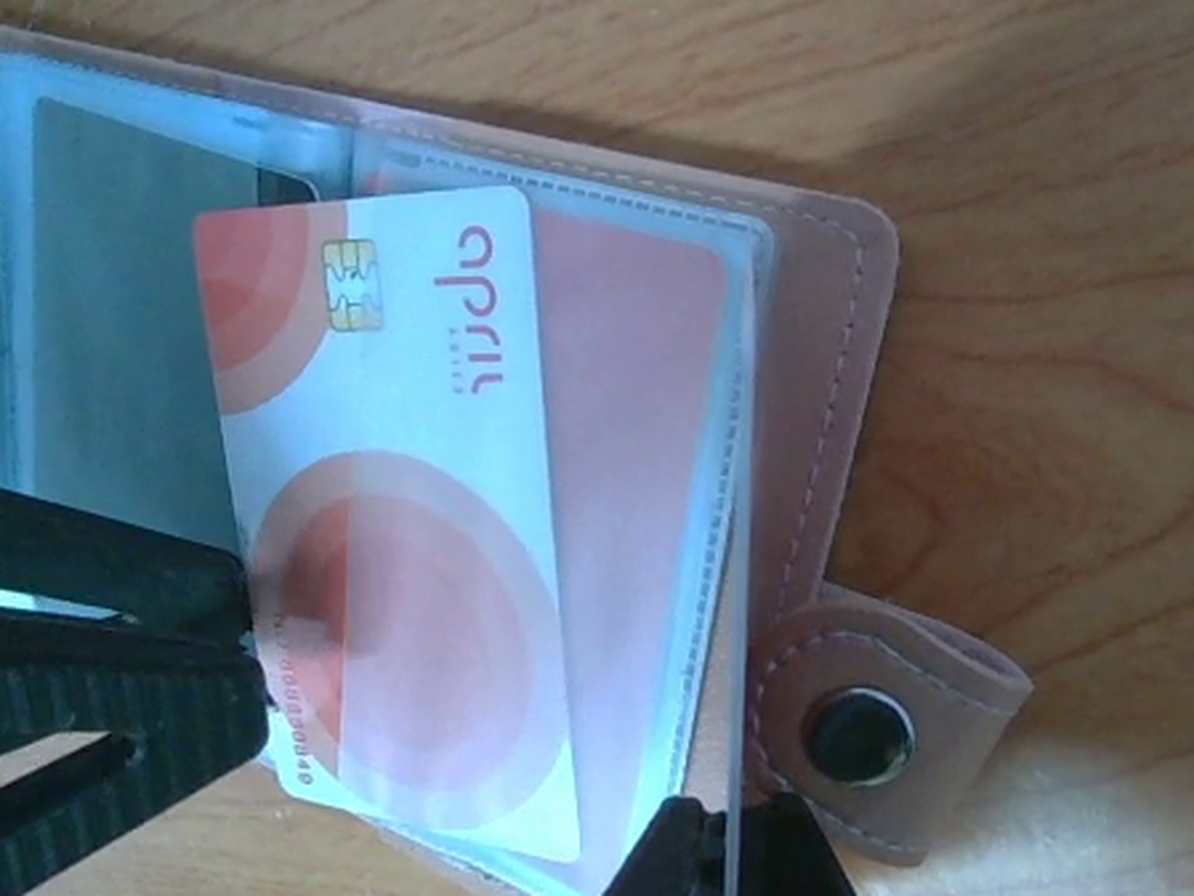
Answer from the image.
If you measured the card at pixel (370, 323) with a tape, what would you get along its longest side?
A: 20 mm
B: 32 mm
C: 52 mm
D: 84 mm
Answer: D
